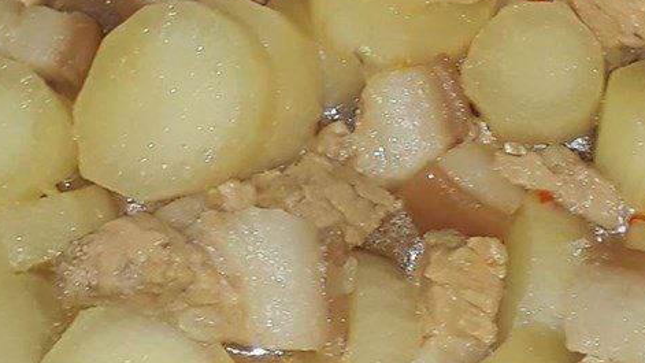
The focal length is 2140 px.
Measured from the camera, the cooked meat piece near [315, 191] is 0.480 metres away.
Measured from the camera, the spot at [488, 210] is 0.492 metres away.
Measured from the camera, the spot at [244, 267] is 0.468 metres away.
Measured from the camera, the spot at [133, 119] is 0.478 metres away.
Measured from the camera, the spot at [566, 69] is 0.496 metres away.
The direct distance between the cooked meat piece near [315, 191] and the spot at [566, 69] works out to 0.066 metres.
